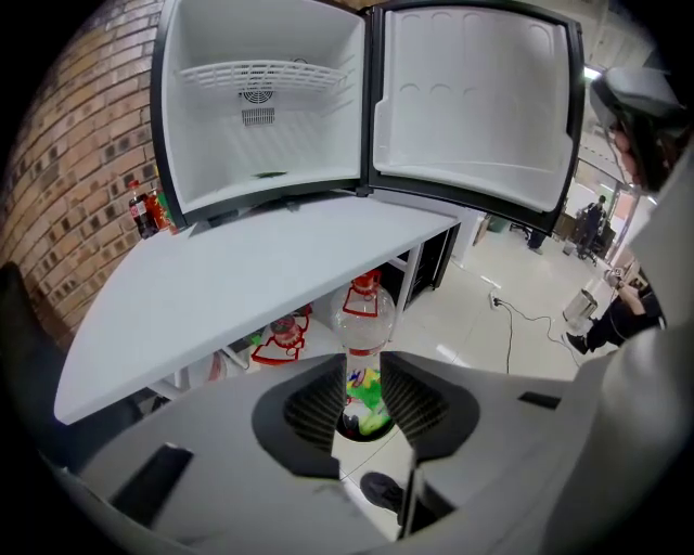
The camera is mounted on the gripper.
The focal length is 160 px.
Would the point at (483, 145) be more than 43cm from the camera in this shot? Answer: nope
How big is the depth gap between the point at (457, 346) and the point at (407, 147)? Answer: ~41.8cm
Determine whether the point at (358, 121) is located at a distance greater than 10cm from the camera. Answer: yep
